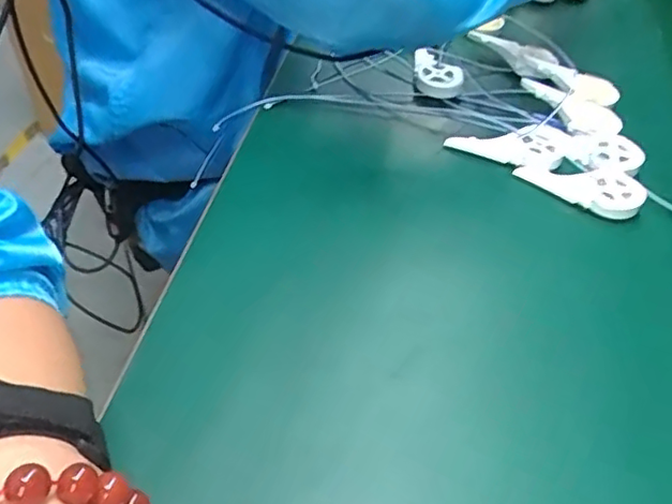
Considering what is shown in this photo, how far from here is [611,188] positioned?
472mm

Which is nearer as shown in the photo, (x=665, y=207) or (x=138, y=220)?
(x=665, y=207)

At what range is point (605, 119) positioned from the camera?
0.544m

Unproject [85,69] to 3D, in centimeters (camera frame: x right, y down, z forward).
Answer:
(-25.3, -18.4, 63.8)

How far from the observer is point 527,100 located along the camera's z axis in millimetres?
574

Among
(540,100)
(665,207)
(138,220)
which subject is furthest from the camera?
(138,220)

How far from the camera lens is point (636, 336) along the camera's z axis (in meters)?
0.481

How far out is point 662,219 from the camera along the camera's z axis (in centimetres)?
46.8

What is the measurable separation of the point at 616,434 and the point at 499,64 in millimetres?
361

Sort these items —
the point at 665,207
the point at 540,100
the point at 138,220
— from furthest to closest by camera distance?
the point at 138,220, the point at 540,100, the point at 665,207

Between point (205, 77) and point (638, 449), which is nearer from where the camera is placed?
point (638, 449)

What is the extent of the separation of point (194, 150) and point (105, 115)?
92 millimetres

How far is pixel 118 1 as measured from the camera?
1.933ft

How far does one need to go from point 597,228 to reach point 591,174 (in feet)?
0.143

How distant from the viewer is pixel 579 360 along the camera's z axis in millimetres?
501

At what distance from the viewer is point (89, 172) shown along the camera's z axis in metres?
0.736

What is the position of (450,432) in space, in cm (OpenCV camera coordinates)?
(10.7, 16.8, 58.1)

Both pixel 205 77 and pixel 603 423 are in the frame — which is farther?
pixel 205 77

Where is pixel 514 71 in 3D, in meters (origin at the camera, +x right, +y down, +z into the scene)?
(0.175, -0.177, 0.610)

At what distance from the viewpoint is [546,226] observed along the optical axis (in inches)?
19.41

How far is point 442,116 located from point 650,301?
0.753 ft

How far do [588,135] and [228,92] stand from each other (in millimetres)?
333

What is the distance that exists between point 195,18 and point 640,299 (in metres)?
0.443
